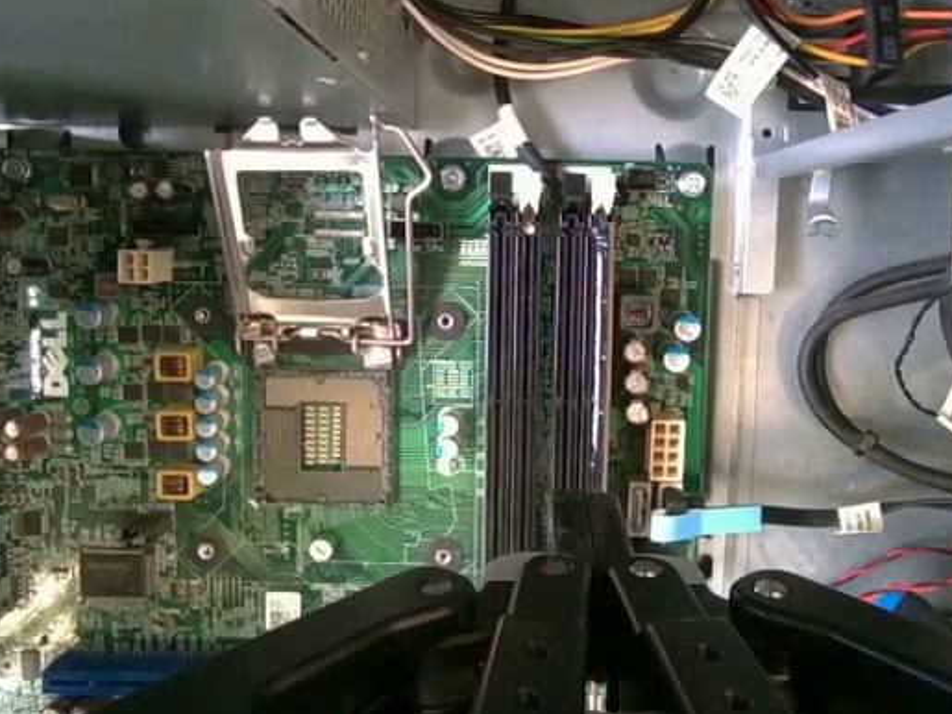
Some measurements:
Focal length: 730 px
What gripper opening do I need for the CPU socket? Round it. Tell me briefly.
Answer: roughly 0.04 meters
depth of the CPU socket
Round it. Tell me briefly.
Answer: About 0.23 meters from the camera.
